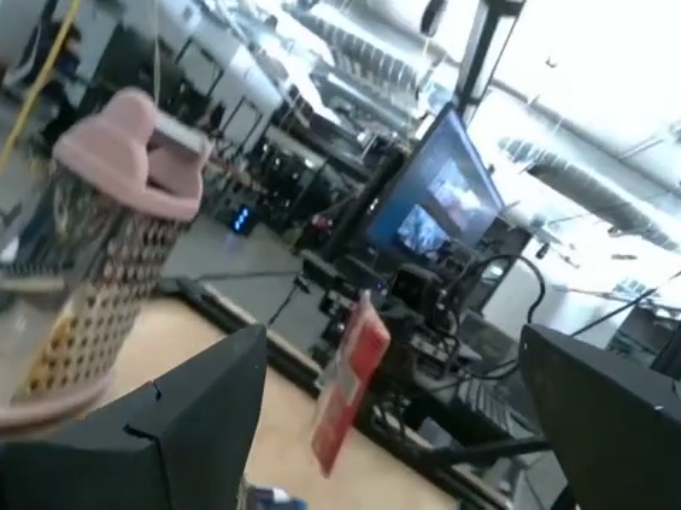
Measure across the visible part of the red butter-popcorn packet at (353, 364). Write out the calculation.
Physical size ≈ 15.1 cm
Endpoints: (314, 452), (376, 313)
Size in pixels = √((376 - 314)² + (452 - 313)²) = 152 px
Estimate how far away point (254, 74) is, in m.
5.393
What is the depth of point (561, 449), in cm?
9.0
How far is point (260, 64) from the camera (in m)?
5.461
